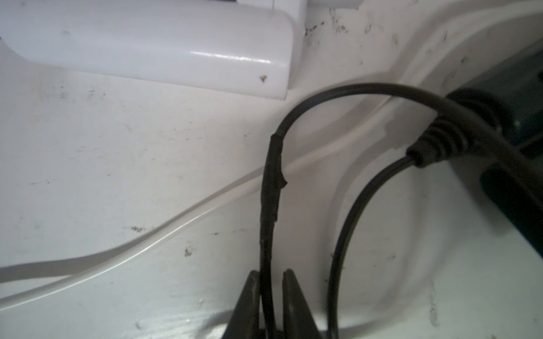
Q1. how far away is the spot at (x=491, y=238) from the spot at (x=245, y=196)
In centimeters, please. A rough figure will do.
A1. 13 cm.

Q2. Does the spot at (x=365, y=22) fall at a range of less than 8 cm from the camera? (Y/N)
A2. N.

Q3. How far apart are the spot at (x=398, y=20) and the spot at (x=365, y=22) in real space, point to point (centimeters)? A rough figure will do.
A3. 2 cm.

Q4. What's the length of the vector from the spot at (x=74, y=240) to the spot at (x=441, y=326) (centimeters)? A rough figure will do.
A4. 19 cm.

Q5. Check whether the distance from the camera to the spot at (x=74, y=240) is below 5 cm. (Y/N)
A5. N.

